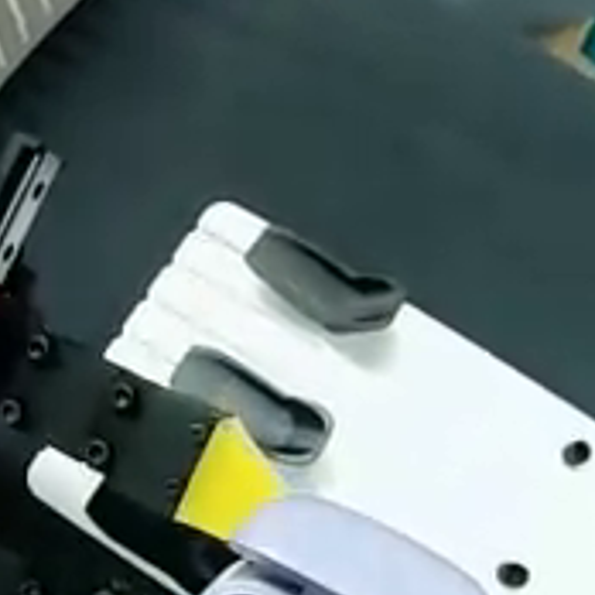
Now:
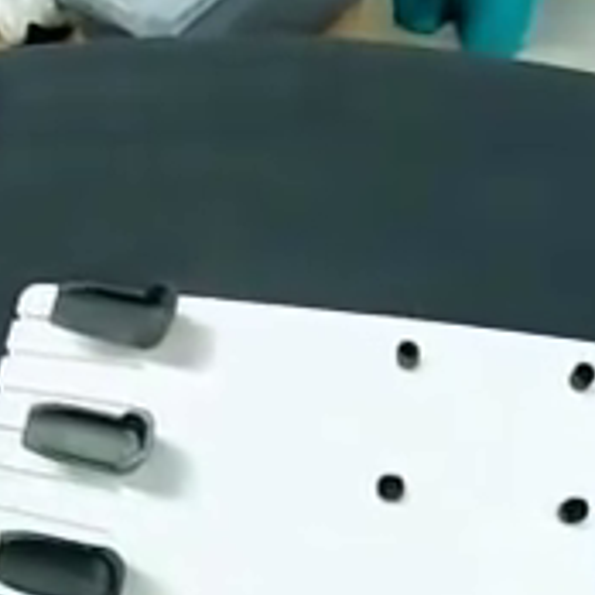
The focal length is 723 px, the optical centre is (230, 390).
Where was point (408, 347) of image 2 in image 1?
[581, 447]
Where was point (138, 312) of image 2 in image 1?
[340, 292]
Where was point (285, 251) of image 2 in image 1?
[497, 289]
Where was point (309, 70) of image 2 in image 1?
[566, 105]
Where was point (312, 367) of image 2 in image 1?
[487, 425]
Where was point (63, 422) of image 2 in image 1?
[224, 377]
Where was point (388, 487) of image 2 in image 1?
[511, 574]
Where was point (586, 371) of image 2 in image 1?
out of view
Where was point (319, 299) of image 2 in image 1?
[512, 355]
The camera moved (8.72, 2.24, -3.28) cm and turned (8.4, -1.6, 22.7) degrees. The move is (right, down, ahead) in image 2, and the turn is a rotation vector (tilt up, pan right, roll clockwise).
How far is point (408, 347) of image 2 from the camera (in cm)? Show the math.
Match in image 1: (581, 447)
Lens distortion: too large to triangulate
Estimated depth ≈ 31.1 cm
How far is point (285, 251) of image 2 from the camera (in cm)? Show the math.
Match in image 1: (497, 289)
Lens distortion: too large to triangulate
Estimated depth ≈ 35.6 cm
